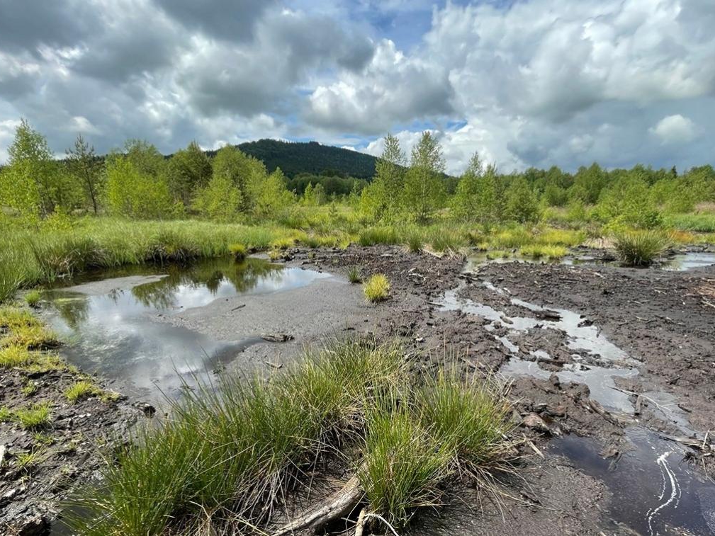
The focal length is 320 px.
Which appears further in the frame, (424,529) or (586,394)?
(586,394)

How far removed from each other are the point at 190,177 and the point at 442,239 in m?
46.7

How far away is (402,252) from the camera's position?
18.0m

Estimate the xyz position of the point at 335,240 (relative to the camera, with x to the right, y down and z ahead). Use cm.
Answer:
(-137, -181, 2114)

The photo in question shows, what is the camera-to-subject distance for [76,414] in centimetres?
427

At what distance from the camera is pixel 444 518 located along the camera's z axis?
2770 millimetres

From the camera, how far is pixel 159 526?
2.39 metres

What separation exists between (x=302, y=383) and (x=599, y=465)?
10.9ft

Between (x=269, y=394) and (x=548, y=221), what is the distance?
45.9 metres

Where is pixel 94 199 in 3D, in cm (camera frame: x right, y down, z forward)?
(-3040, -798, 3878)

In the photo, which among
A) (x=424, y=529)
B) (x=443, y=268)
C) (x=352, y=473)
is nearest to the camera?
(x=424, y=529)

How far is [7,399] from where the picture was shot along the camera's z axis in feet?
14.7

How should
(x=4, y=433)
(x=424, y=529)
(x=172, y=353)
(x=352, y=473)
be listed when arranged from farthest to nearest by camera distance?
1. (x=172, y=353)
2. (x=4, y=433)
3. (x=352, y=473)
4. (x=424, y=529)

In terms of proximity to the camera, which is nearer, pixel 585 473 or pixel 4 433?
pixel 585 473

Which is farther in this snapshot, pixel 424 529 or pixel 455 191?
pixel 455 191

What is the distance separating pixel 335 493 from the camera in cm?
292

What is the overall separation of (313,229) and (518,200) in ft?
80.1

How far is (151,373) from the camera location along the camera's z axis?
5.56m

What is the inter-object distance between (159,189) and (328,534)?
38793 millimetres

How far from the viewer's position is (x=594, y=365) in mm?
5392

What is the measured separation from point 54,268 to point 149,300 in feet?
18.9

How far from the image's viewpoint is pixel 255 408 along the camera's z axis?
3.24m

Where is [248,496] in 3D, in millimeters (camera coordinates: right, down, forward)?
(-942, 1997, 2852)
